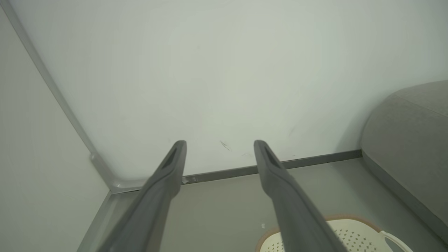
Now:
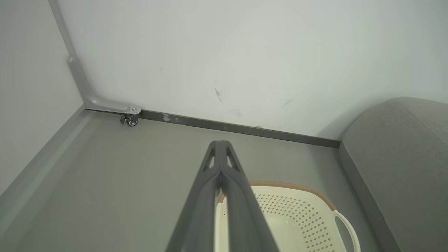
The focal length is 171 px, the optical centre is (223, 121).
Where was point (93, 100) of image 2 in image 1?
[117, 185]
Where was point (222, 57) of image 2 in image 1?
[218, 113]
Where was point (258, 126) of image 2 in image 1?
hidden
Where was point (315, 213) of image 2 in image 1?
[363, 240]
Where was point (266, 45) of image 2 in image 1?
[252, 91]
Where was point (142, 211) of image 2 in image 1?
out of view
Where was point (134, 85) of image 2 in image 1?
[149, 160]
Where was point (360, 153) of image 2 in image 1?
[384, 157]
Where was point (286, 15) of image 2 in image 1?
[259, 63]
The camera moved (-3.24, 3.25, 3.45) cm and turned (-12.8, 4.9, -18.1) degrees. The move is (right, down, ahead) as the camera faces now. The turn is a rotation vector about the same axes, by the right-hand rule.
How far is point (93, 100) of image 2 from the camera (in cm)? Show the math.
Same point in image 1: (117, 185)
Lens distortion: small
With the camera's turn undone = (117, 185) rotated by (12.8, -4.9, 18.1) degrees = (91, 109)
Shift in y = 109 - 100 = 9 px, too small to triangulate
Depth by eye: about 61.9 cm
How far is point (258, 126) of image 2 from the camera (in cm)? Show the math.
Same point in image 1: hidden, so can't triangulate
Depth by eye: about 73.5 cm
